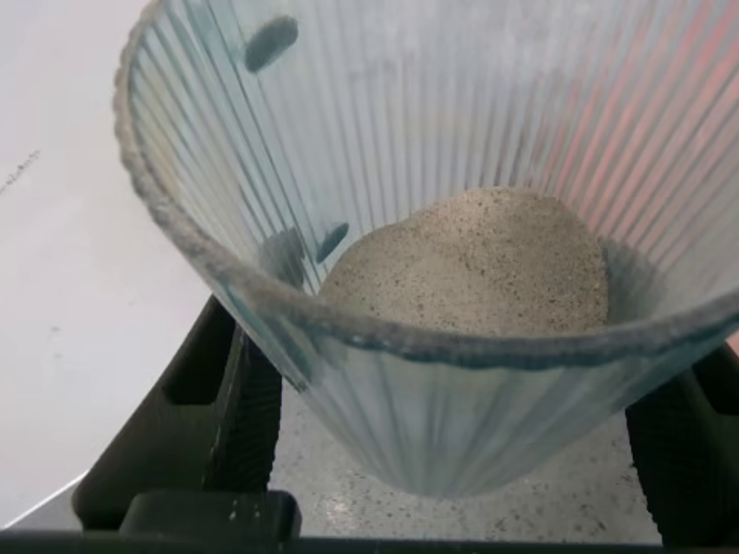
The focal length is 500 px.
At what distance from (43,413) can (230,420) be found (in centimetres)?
44.7

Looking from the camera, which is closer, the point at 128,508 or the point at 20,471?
the point at 128,508

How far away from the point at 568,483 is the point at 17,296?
339 mm

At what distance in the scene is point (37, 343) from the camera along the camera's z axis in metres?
0.358

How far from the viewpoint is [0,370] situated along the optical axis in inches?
14.72

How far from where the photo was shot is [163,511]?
6.2 centimetres

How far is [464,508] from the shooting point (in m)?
0.276

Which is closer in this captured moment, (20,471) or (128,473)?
(128,473)

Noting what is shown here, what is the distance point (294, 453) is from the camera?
37.2 centimetres

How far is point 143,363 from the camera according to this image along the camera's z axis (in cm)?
40.3

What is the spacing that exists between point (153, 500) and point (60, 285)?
1.004ft

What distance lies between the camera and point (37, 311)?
33.4 centimetres

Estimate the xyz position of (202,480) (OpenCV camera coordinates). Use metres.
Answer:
(-0.022, 0.028, 0.068)

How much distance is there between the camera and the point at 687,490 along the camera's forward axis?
3.03 inches

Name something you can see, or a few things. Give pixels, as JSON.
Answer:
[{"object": "cup", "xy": [488, 383]}]

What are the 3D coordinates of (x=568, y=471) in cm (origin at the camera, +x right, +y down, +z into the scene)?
(10.1, 9.9, 24.5)

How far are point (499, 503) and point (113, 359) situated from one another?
0.980 ft

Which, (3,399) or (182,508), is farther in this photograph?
(3,399)
